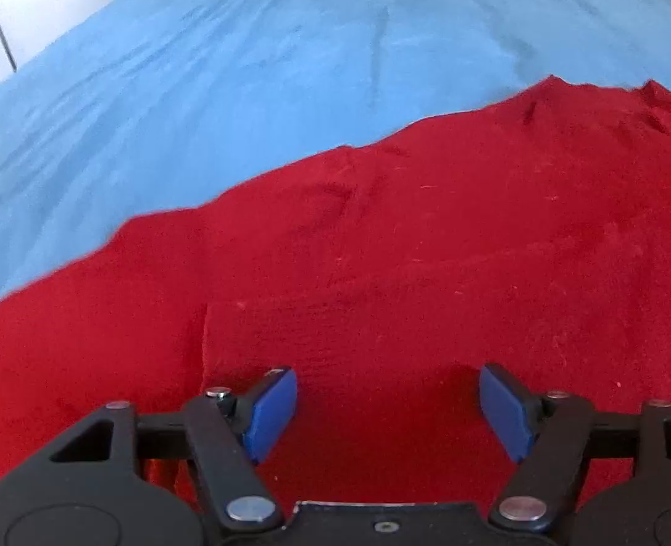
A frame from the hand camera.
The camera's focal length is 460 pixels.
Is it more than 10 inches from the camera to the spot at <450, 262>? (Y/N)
N
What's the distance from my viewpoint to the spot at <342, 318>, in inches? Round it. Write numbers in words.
six inches
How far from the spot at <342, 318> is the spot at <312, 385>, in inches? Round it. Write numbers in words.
one inch
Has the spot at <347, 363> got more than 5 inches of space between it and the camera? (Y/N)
Y
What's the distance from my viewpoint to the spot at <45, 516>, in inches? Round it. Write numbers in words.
two inches
